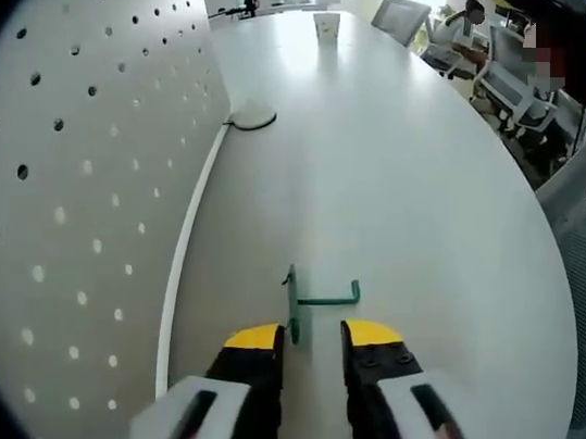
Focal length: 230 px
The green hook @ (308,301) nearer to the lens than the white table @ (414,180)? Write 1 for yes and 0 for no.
1
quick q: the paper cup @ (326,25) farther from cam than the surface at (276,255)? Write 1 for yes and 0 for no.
1
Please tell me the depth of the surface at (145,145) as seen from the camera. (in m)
Depth: 0.114 m.
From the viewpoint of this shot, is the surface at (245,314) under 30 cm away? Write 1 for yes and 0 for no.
1
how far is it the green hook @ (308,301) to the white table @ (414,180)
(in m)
They're about 0.132 m apart.
